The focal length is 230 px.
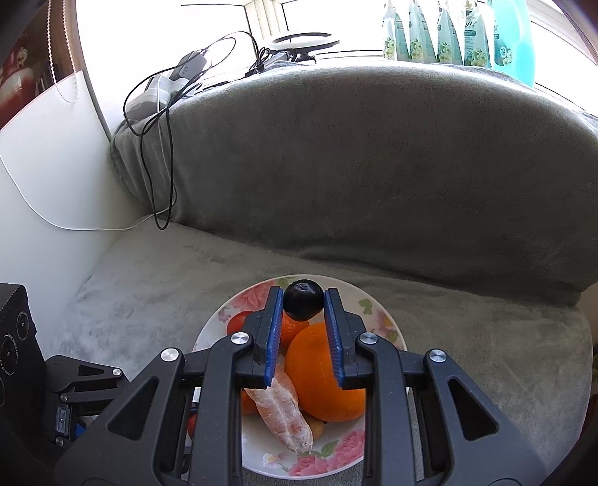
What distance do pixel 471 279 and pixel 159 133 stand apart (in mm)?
426

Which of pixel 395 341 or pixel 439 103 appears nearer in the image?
pixel 439 103

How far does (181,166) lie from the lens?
0.283 meters

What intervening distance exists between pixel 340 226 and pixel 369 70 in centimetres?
15.5

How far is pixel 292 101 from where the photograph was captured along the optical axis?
16.3cm

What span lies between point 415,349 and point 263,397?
0.134 meters

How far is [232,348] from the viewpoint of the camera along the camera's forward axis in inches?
2.82

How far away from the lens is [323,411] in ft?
0.375

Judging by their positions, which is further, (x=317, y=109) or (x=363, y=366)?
(x=317, y=109)

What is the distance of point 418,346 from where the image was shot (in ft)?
0.548

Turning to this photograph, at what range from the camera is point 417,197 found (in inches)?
6.87

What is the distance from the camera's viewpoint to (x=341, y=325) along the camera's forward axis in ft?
0.293

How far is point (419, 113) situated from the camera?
128mm

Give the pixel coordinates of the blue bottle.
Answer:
(510, 37)

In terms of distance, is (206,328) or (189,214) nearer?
(206,328)

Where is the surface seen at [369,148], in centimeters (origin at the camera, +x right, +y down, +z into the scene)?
(5.4, -6.8, 16.6)

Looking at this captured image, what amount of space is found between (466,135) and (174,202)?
1.404 feet

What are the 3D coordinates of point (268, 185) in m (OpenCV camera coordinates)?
(-0.034, -0.054, 0.242)
